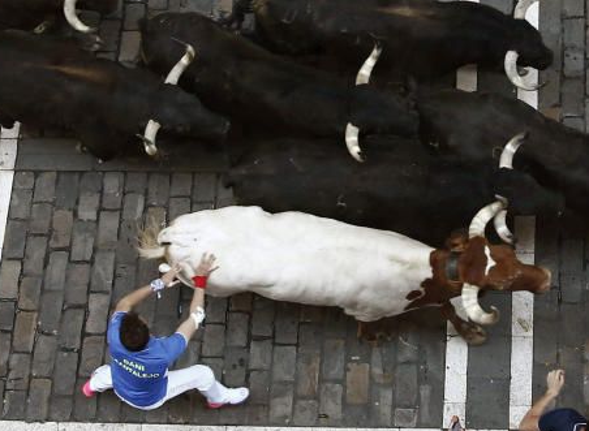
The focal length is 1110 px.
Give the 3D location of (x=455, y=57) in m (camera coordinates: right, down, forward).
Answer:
(1.71, -1.68, 11.65)

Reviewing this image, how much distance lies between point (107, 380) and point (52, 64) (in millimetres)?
3328

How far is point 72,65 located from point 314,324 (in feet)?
12.2

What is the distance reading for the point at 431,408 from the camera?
1169cm

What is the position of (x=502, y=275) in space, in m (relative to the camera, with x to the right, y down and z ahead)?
(1.98, 0.57, 10.47)

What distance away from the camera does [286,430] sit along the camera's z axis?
39.1ft

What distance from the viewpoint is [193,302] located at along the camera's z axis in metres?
10.9

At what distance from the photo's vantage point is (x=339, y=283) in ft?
36.0

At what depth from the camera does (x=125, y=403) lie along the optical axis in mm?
12220

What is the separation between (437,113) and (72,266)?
14.7 ft

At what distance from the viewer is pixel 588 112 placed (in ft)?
39.8

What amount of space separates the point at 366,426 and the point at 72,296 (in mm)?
3562

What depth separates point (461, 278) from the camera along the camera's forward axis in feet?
34.9

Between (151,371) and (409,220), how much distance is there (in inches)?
113

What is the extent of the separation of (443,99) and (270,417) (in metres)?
3.82

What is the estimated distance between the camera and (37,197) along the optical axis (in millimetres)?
12945

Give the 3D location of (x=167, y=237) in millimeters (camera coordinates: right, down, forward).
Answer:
(-1252, 213, 11289)

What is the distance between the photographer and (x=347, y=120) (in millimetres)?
11188
